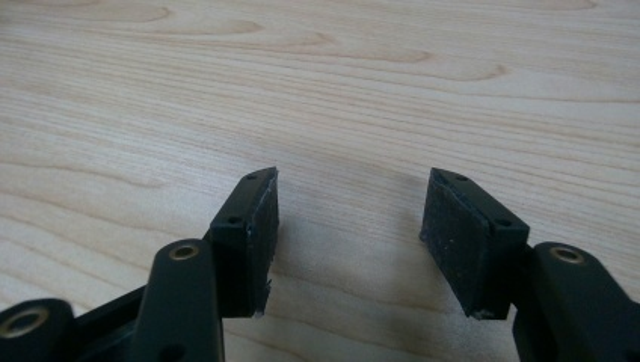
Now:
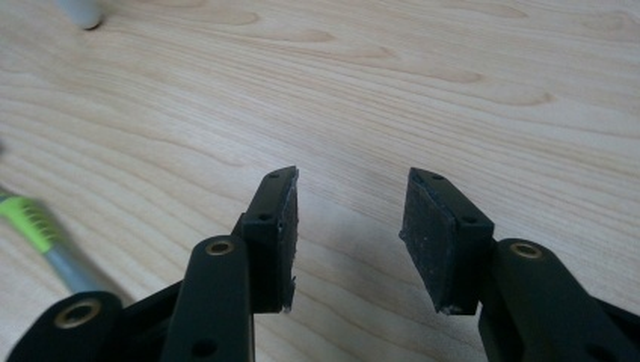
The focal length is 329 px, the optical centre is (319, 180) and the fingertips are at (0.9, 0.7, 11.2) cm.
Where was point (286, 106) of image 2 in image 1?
[212, 108]
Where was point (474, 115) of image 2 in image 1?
[430, 95]
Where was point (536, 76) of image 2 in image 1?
[485, 49]
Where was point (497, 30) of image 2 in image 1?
[437, 7]
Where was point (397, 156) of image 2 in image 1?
[352, 150]
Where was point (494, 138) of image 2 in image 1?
[455, 117]
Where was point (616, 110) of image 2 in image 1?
[570, 77]
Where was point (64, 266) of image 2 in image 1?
out of view
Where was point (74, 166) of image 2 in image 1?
out of view
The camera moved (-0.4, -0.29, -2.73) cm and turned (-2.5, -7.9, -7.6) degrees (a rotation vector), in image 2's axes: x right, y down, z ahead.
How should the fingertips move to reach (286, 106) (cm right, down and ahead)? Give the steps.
In image 1: (212, 108)
Lens distortion: small
Corrected for the turn = (212, 108) rotated by (2.5, 7.9, 7.6) degrees = (270, 85)
Parallax in y = 85 - 106 = -21 px
Pixels from centre = 85 - 180 = -95 px
Depth = (focal length * move down - pixels from centre * move ahead) / parallax = (329 * (-0.29) - (-95) * (-2.73)) / (-21) = (-95.41 - 259.35) / (-21) = -354.76 / (-21) = 16.9 cm
Right of the camera = (x - centre x) * depth / focal length = (286 - 319) * 16.9 / 329 = -1.7 cm
Down from the camera = (y - centre y) * depth / focal length = (106 - 180) * 16.9 / 329 = -3.8 cm
Offset = (right, down, depth) - fingertips = (-1.7, -3.8, 16.9) - (0.9, 0.7, 11.2) = (-2.6, -4.5, 5.7) cm
Would the fingertips close on that exact spot? no
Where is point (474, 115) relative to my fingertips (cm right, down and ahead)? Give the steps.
In image 1: (430, 95)
Lens distortion: small
Corrected for the turn = (430, 95) rotated by (2.5, 7.9, 7.6) degrees = (497, 94)
Parallax in x = 497 - 474 = 23 px
Pixels from centre = 497 - 319 = 178 px
Depth = (focal length * move right - pixels from centre * move ahead) / parallax = (329 * (-0.4) - 178 * (-2.73)) / 23 = (-131.6 - (-485.94)) / 23 = 354.34 / 23 = 15.4 cm
Right of the camera = (x - centre x) * depth / focal length = (474 - 319) * 15.4 / 329 = 7.3 cm
Down from the camera = (y - centre y) * depth / focal length = (115 - 180) * 15.4 / 329 = -3.0 cm
Offset = (right, down, depth) - fingertips = (7.3, -3.0, 15.4) - (0.9, 0.7, 11.2) = (6.4, -3.7, 4.2) cm
Would the fingertips close on that exact spot? no
